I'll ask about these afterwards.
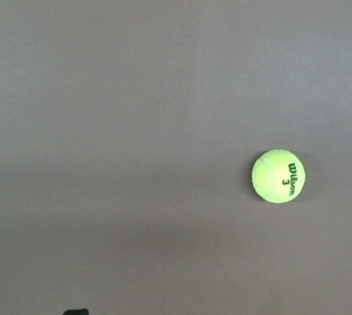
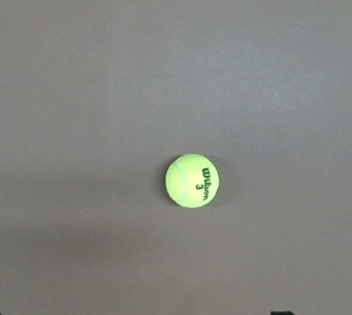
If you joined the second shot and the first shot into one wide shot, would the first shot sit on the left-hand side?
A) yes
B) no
A)
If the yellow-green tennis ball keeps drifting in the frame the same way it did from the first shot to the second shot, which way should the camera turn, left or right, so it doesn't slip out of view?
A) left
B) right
A)
